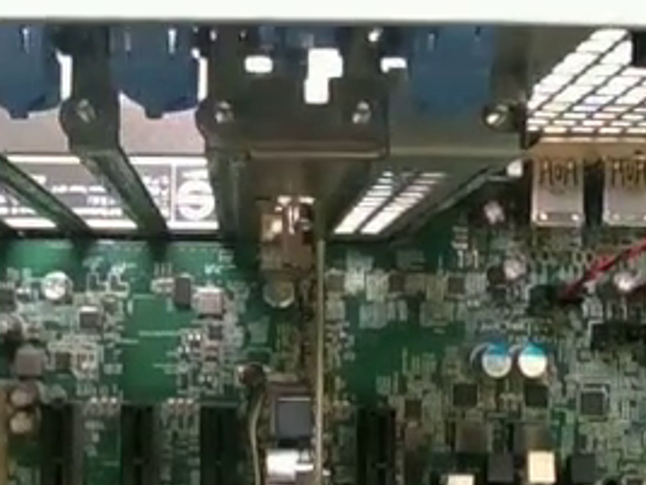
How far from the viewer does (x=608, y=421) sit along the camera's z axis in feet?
0.835

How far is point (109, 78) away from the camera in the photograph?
5.54 inches

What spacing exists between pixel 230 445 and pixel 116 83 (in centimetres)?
13.4

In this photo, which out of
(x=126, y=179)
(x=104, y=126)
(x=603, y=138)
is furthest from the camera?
(x=603, y=138)

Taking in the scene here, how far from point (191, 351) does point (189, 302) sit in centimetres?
1.3

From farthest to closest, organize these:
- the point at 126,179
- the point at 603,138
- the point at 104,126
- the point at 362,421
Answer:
the point at 362,421
the point at 603,138
the point at 126,179
the point at 104,126

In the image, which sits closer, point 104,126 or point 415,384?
point 104,126

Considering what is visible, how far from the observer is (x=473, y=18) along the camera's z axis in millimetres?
105

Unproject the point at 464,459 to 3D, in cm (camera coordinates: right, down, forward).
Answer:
(3.7, 5.7, 25.0)

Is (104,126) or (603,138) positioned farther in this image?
(603,138)

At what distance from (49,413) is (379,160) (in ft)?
0.435

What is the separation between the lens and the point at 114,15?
0.336 feet

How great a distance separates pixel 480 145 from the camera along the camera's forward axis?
0.148m

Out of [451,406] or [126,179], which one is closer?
[126,179]

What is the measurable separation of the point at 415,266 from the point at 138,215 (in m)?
0.078

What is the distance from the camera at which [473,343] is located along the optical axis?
254mm

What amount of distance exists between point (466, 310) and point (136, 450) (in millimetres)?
95

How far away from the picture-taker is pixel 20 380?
241 mm

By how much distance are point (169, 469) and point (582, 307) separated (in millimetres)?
116

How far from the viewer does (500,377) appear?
25.3cm

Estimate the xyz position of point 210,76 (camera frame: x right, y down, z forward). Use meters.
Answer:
(-0.017, -0.024, 0.143)

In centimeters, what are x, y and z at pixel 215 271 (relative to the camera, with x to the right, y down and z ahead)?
(-2.9, 0.8, 25.1)

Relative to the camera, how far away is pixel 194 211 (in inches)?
9.92
